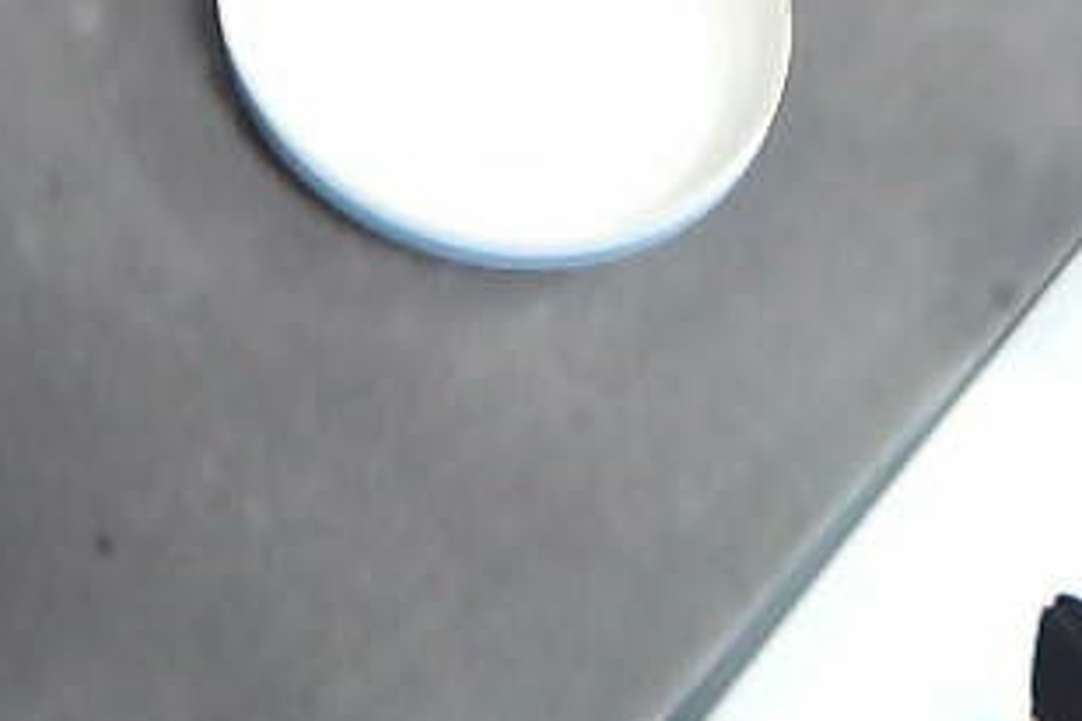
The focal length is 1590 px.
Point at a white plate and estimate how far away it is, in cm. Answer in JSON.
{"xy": [509, 19], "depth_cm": 57.5}
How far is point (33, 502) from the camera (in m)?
0.470
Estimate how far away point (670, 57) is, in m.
0.576
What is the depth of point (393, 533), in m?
0.485
